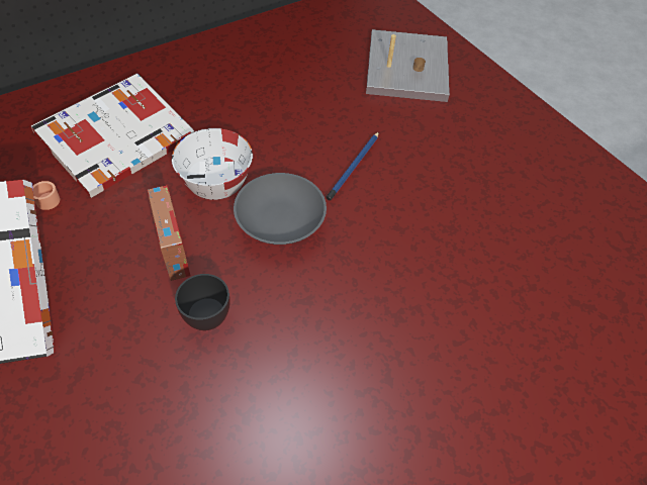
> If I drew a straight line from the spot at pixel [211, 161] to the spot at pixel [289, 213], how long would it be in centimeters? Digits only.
14
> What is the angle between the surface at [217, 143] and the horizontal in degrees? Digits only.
72
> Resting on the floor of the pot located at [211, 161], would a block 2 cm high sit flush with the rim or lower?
yes
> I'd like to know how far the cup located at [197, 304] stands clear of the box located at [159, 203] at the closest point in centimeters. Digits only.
3
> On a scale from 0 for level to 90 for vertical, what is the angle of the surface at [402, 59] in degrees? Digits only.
0
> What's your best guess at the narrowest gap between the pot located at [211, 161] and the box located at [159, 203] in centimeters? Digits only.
3
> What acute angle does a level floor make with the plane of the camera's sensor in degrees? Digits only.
36
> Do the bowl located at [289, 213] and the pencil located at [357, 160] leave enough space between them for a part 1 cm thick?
yes
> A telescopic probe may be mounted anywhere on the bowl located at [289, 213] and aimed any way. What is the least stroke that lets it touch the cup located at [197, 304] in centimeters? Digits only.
8
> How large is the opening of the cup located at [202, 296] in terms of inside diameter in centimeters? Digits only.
5
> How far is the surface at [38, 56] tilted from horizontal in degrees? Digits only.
90
